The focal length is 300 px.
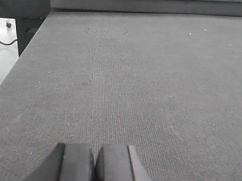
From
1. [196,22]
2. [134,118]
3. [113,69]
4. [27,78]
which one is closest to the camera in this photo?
[134,118]

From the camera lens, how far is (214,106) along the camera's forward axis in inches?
17.49

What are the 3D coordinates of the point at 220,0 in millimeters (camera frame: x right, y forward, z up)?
(305, 996, 279)

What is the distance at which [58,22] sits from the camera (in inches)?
33.44

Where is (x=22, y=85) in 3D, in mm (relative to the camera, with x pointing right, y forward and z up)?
(-156, 468, 8)

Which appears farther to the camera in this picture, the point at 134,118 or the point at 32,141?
the point at 134,118

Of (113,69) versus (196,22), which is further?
(196,22)

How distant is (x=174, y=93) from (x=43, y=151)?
236 mm

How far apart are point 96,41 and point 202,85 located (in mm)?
290

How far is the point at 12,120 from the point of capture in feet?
1.23

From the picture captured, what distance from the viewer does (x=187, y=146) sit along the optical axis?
0.35m

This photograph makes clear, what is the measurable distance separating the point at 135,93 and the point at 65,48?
24.7cm

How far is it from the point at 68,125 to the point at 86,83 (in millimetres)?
132

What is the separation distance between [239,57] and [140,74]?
240 millimetres

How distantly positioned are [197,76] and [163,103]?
0.13 metres

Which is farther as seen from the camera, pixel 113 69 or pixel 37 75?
pixel 113 69

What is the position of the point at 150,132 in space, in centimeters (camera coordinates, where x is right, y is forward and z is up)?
(3.5, 37.1, -5.0)

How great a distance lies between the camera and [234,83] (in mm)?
526

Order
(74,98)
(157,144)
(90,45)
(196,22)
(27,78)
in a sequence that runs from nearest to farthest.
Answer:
1. (157,144)
2. (74,98)
3. (27,78)
4. (90,45)
5. (196,22)

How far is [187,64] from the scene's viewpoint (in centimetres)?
58.9

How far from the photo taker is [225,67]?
587 mm

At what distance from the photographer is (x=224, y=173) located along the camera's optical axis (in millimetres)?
312

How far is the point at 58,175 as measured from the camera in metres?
0.09
